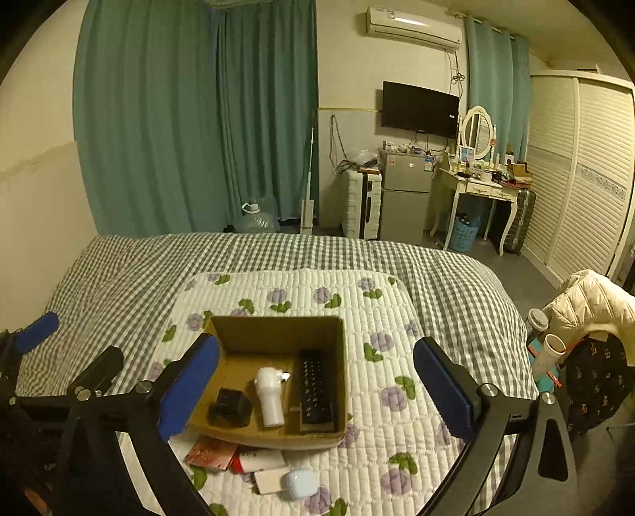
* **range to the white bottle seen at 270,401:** 33.2 cm
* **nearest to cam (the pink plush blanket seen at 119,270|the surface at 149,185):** Not in the image
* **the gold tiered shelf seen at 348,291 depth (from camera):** Gold tiered shelf not found
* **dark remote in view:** Y
